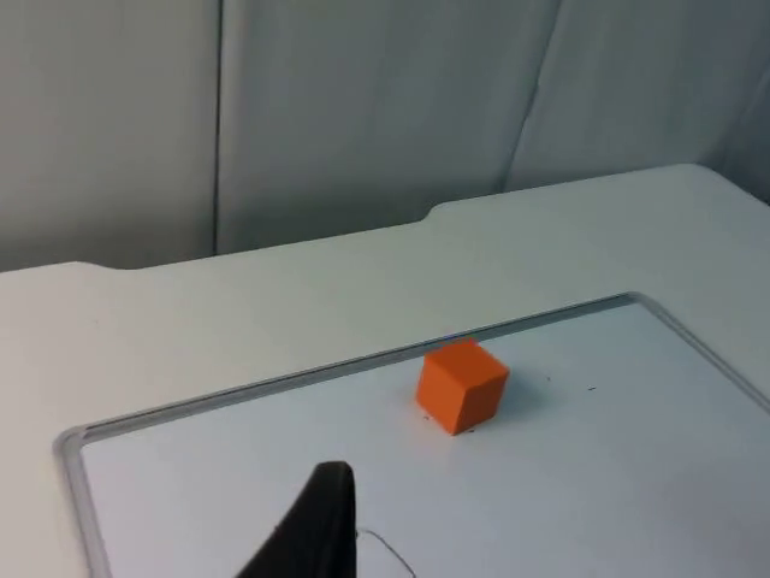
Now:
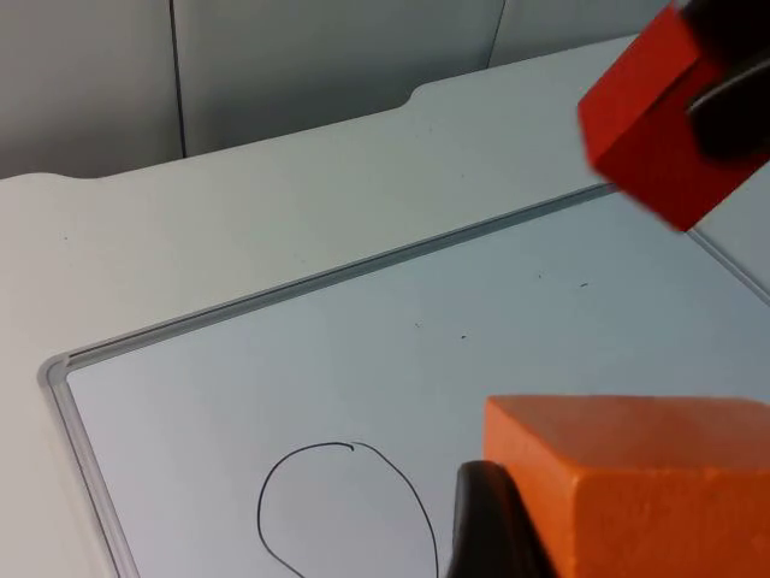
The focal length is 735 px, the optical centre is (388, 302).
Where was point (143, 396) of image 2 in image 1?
[153, 472]
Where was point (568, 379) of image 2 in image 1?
[577, 481]
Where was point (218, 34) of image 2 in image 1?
[255, 146]
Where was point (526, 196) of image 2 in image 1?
[537, 306]
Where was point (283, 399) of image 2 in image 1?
[290, 482]
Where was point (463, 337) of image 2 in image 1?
[473, 434]
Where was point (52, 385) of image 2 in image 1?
[65, 457]
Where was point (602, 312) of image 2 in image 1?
[611, 418]
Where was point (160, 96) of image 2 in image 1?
[197, 199]
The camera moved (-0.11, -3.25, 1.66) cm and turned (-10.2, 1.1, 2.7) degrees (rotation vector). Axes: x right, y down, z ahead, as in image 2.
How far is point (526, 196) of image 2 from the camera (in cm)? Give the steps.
Match in image 1: (537, 306)
Lens distortion: small
Without the rotation = (537, 306) rotated by (10.2, -1.1, -2.7) degrees = (521, 167)
Parallax in y = 167 - 196 = -29 px
Pixels from centre = 167 - 302 = -135 px
Depth = (focal length · move down - pixels from centre · move ahead) / parallax = (735 · (-3.25) - (-135) · 1.66) / (-29) = (-2388.75 - (-224.1)) / (-29) = -2164.65 / (-29) = 74.6 cm
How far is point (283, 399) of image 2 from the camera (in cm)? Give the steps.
Match in image 1: (290, 482)
Lens distortion: small
Without the rotation = (290, 482) rotated by (10.2, -1.1, -2.7) degrees = (284, 353)
Parallax in y = 353 - 399 = -46 px
Pixels from centre = 353 - 302 = 51 px
Depth = (focal length · move down - pixels from centre · move ahead) / parallax = (735 · (-3.25) - 51 · 1.66) / (-46) = (-2388.75 - 84.66) / (-46) = -2473.41 / (-46) = 53.8 cm
